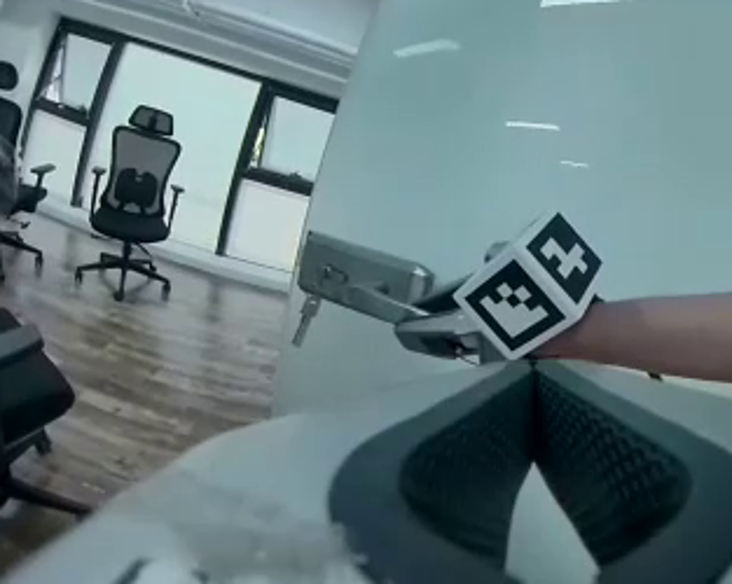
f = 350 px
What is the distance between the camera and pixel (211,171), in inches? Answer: about 125 in
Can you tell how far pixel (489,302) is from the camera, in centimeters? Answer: about 22 cm
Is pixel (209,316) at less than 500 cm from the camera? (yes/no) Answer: yes
